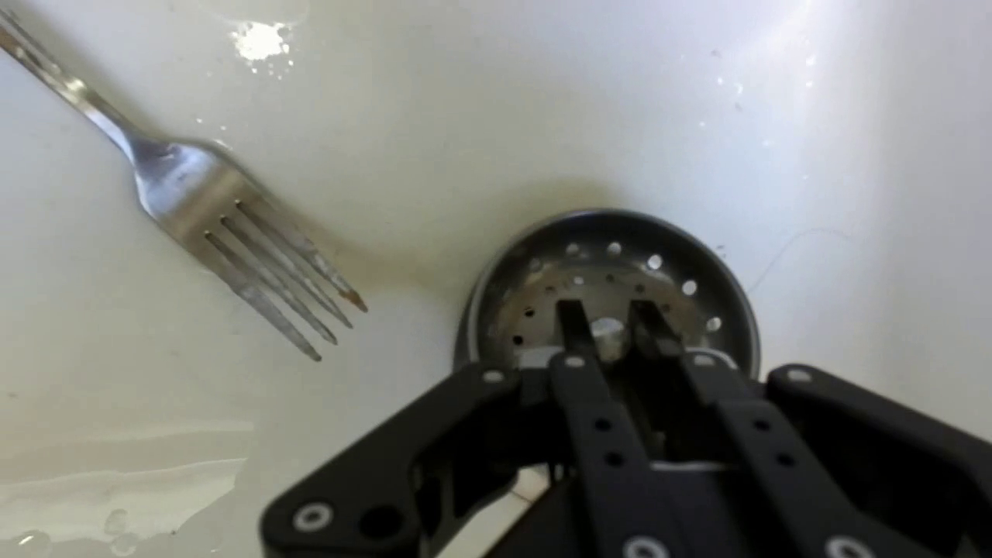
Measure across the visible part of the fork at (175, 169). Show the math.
Actual span ≈ 2.4 cm
Edge pixels: (142, 206), (198, 144)
Span in the image = √((198 - 142)² + (206 - 144)²) = 84 px
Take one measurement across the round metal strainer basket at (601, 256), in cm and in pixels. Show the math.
Actual span ≈ 8.5 cm
Edge pixels: (474, 287), (745, 295)
Span in the image = √((745 - 474)² + (295 - 287)²) = 271 px
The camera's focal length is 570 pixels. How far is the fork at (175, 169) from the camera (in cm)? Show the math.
Distance = focal length × actual span / span in the image = 570 × 2.4 / 84 = 16.3 cm
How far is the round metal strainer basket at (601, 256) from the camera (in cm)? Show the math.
Distance = focal length × actual span / span in the image = 570 × 8.5 / 271 = 17.9 cm
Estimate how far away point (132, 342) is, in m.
0.164
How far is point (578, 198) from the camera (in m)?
0.208
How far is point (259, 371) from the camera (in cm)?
17.5
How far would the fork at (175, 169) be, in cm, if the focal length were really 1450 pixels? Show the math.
Distance = focal length × actual span / span in the image = 1450 × 2.4 / 84 = 41.4 cm
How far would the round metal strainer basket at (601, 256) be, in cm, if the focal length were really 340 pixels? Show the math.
Distance = focal length × actual span / span in the image = 340 × 8.5 / 271 = 10.7 cm
